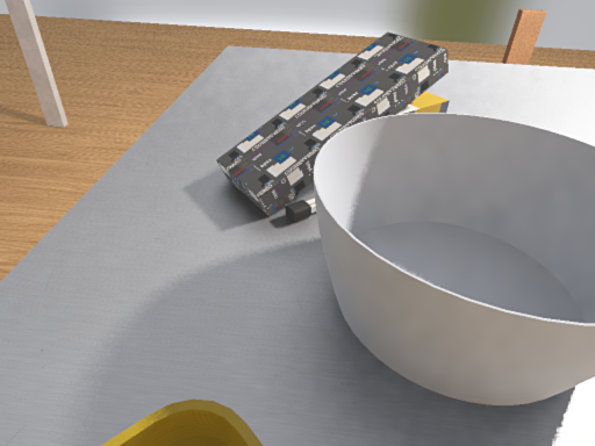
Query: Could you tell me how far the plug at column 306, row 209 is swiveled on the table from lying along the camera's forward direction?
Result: 53 deg
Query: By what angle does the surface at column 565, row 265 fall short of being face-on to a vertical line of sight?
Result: 72 deg
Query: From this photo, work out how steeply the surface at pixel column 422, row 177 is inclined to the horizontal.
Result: 75 deg
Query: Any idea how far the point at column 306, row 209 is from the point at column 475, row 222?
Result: 159 mm
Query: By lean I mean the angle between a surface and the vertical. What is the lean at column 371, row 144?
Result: 9 deg
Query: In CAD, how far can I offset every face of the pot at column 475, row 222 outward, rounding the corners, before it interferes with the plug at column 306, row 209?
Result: 47 mm
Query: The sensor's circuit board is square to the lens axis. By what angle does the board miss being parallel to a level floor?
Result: 54 deg
